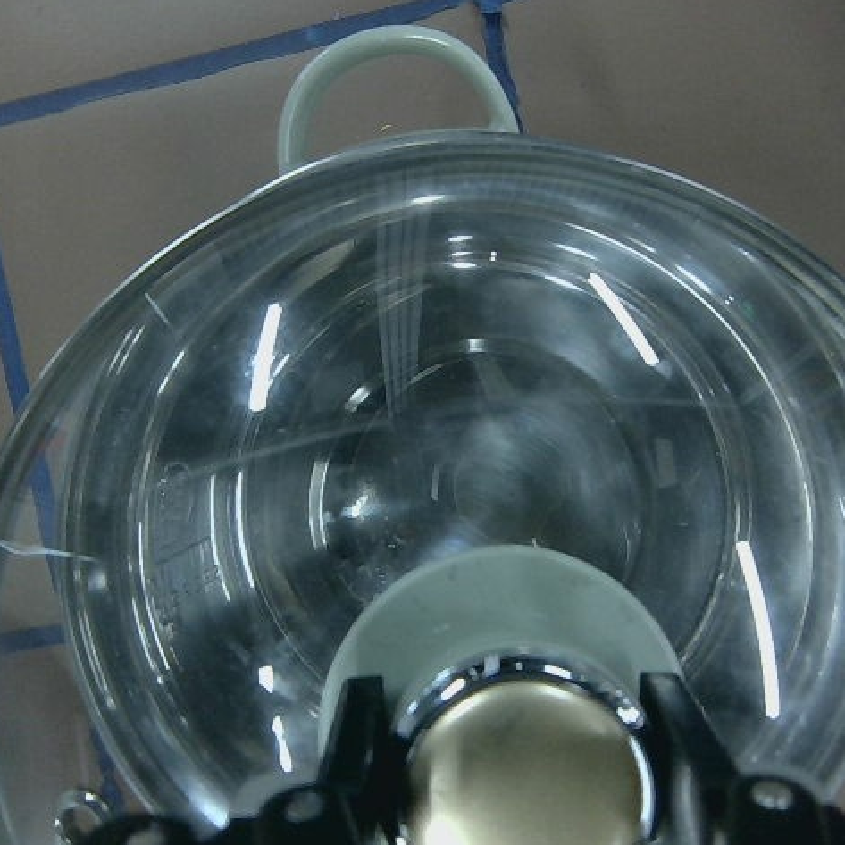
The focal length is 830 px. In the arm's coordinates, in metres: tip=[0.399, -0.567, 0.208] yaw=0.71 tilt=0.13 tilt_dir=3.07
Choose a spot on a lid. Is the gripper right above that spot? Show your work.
Lid: pixel (442, 345)
Where the gripper would land: (511, 726)
Offset right in the image ≈ -0.024 m
Offset up in the image ≈ 0.084 m
Image right, in the arm's axes = (cos(yaw), sin(yaw)) = (cos(0.71), sin(0.71)) = (0.758, 0.652)
Image up, in the arm's axes = (-sin(yaw), cos(yaw)) = (-0.652, 0.758)
Move = offset right × image right + offset up × image up = -0.024 × (0.758, 0.652) + 0.084 × (-0.652, 0.758) = (-0.073, 0.048) m
New position = tip + move = (0.399, -0.567) + (-0.073, 0.048) = (0.326, -0.519) m
Length of the move = √((-0.073)² + 0.048²) = 0.087 m
Lined up (within 0.02 m)? 0.087 ≥ 0.02, so no
